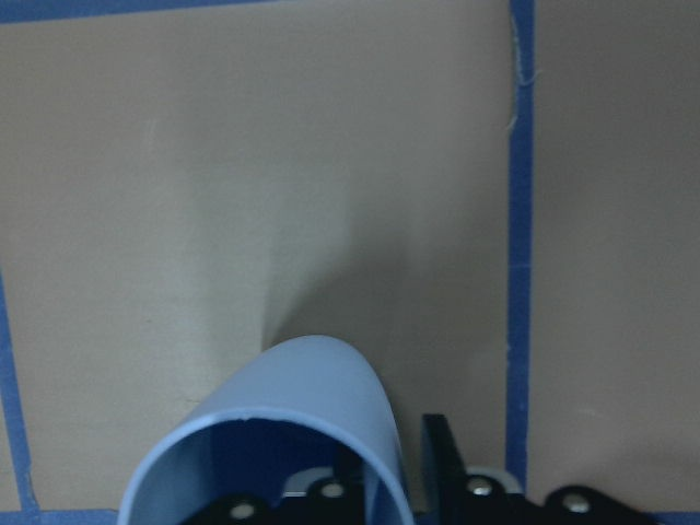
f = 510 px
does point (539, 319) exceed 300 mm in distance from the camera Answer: no
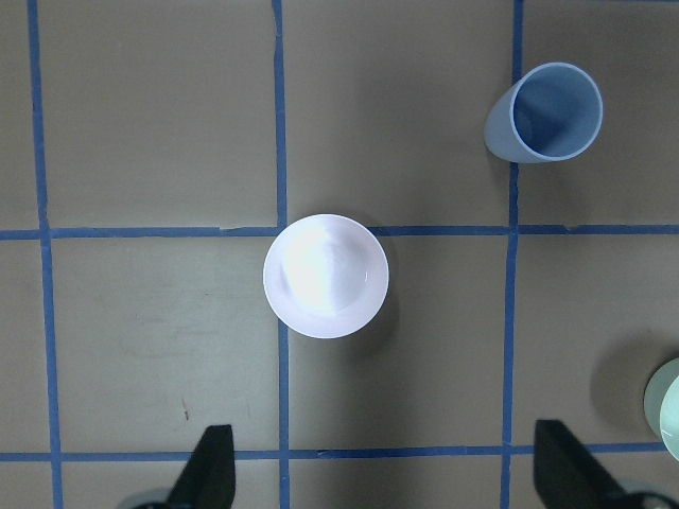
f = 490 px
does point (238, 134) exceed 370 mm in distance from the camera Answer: yes
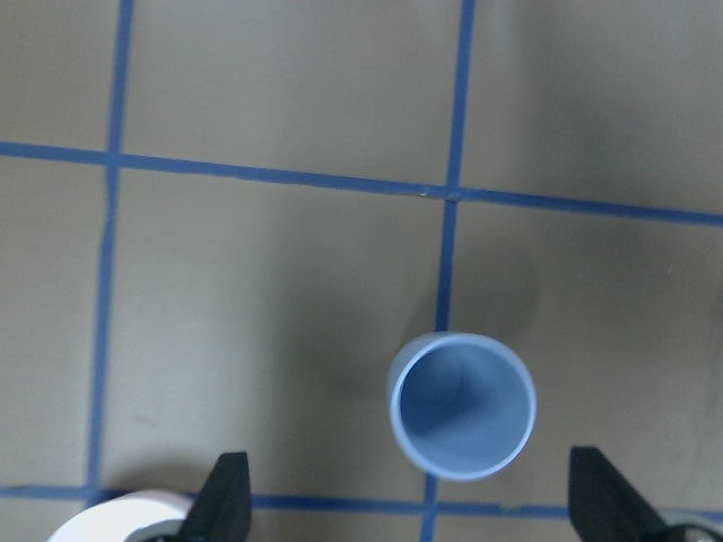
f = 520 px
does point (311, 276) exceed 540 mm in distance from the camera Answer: no
